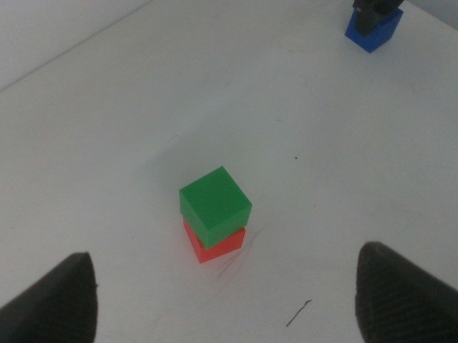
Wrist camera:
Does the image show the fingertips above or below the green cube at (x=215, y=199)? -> below
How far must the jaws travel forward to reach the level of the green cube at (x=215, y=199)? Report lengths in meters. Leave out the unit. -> 0.271
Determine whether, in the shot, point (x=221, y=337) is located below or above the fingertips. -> below
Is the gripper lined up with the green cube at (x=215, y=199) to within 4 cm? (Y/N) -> N
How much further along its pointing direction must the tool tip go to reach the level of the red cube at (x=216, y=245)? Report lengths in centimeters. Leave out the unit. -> 29.0
